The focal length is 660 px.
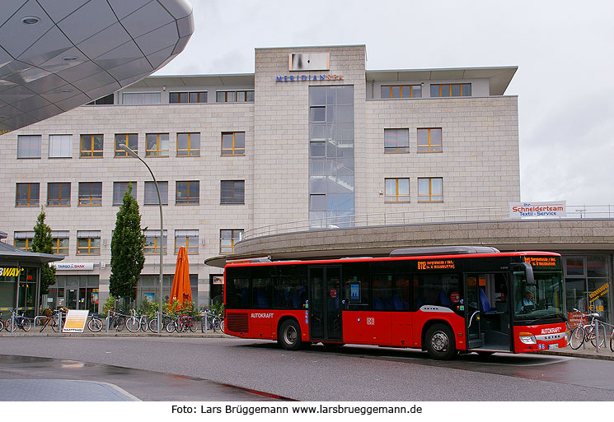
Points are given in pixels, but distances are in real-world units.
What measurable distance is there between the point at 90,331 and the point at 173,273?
16.6 metres

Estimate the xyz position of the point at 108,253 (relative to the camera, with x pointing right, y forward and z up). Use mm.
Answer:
(-13859, 46344, -2990)

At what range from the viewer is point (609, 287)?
2600cm

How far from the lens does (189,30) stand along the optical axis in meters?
10.7

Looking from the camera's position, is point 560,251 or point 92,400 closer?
point 92,400

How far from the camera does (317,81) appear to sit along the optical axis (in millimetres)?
45844

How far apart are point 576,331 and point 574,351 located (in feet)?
5.74

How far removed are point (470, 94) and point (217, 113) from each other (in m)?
18.0

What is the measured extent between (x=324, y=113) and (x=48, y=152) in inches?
785

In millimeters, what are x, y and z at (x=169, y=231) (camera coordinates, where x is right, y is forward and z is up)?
(-9603, 46344, -1438)

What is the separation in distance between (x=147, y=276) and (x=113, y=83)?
3525 cm

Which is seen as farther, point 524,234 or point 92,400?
point 524,234

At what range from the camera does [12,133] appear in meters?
48.1

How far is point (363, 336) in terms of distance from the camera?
18.1 meters

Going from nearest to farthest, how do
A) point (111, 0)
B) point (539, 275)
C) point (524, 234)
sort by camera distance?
point (111, 0), point (539, 275), point (524, 234)

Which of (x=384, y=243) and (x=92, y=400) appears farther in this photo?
(x=384, y=243)

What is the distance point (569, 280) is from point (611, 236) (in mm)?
2941

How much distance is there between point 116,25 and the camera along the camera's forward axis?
32.5 ft

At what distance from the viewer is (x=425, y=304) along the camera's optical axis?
16906 mm

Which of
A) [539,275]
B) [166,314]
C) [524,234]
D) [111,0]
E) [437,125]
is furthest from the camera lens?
[437,125]

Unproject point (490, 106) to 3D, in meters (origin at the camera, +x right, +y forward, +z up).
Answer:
(12.39, 44.78, 7.06)

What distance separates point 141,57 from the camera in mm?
11523

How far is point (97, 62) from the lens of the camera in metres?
11.4
